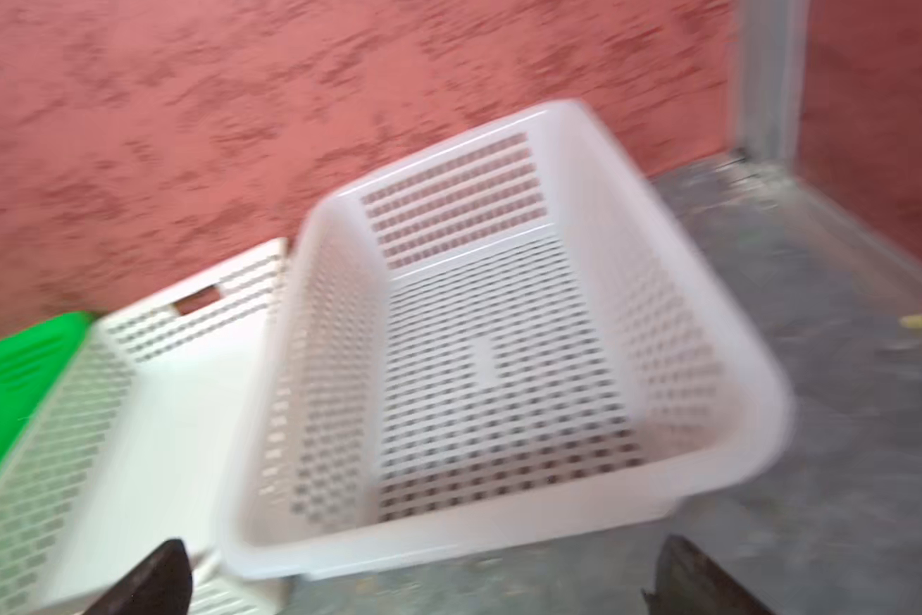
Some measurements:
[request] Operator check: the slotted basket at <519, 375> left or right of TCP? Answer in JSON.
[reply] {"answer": "right"}
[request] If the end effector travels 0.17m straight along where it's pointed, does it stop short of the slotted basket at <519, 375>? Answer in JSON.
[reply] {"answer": true}
